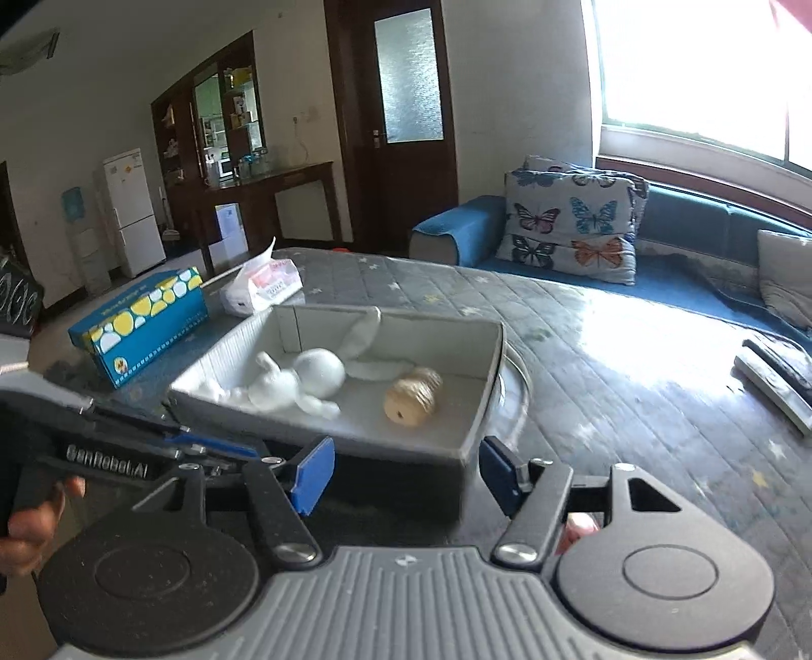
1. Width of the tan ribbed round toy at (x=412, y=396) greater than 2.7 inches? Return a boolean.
False
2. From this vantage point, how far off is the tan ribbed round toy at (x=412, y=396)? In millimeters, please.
326 millimeters
